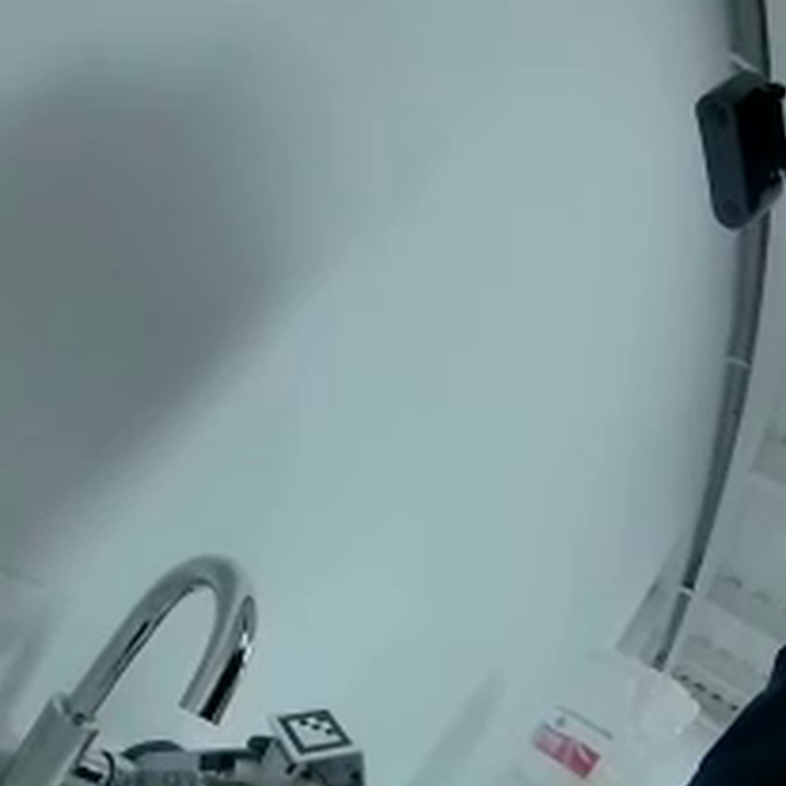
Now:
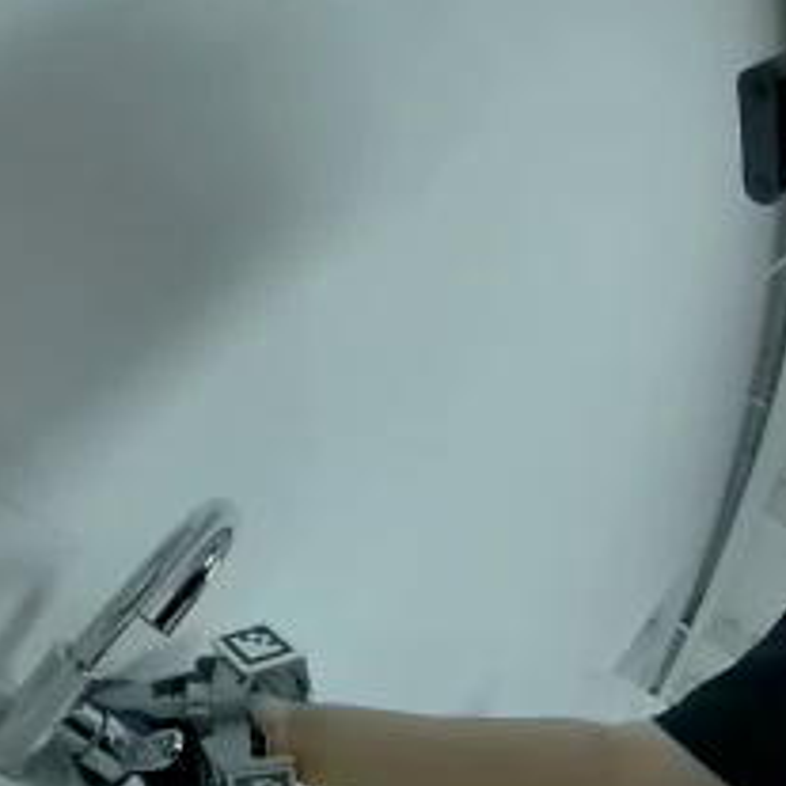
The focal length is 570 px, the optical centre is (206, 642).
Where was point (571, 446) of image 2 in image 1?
[554, 436]
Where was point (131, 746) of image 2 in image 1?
[136, 777]
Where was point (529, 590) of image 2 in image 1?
[525, 582]
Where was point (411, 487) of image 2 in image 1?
[397, 499]
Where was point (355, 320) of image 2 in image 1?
[324, 343]
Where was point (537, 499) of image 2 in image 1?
[524, 493]
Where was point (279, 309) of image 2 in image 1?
[246, 341]
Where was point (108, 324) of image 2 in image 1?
[74, 379]
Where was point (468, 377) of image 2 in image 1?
[445, 383]
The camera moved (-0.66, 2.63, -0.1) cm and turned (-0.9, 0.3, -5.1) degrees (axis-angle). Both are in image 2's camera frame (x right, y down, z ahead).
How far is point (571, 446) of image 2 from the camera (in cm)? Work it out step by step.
Match in image 1: (554, 436)
Lens distortion: too large to triangulate
Estimated depth ~ 87.4 cm
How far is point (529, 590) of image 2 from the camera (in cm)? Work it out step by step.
Match in image 1: (525, 582)
Lens distortion: too large to triangulate
Estimated depth ~ 110.8 cm
